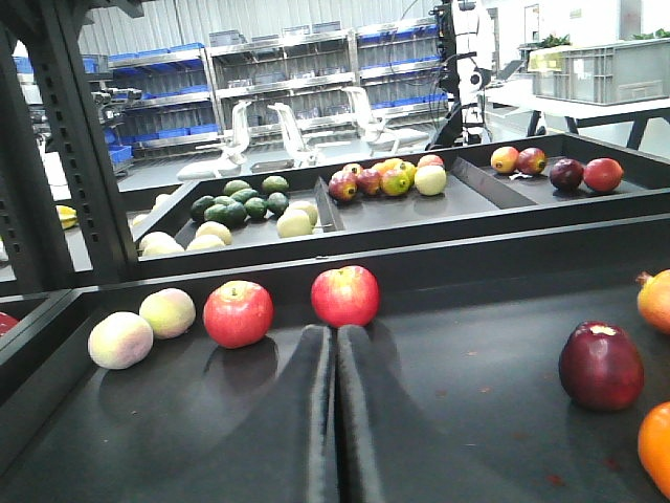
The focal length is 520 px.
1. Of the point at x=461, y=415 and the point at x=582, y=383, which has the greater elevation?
The point at x=582, y=383
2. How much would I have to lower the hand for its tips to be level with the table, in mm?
302 millimeters
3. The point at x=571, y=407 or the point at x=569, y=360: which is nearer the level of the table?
The point at x=571, y=407
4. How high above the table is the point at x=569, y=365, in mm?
52 millimeters
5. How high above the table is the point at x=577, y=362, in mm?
60 millimeters
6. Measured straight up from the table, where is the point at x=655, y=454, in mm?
43 millimeters
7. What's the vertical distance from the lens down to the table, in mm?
369 millimeters
